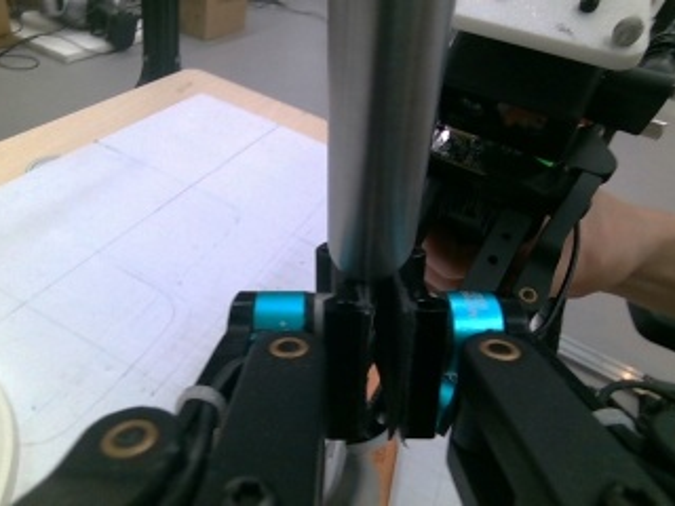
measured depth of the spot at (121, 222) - 16.3 in
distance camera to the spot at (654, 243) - 9.2 in
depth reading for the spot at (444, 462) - 12.5 in
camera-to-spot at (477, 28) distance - 4.7 in
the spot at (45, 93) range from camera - 67.1 in
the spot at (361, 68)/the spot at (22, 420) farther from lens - the spot at (22, 420)
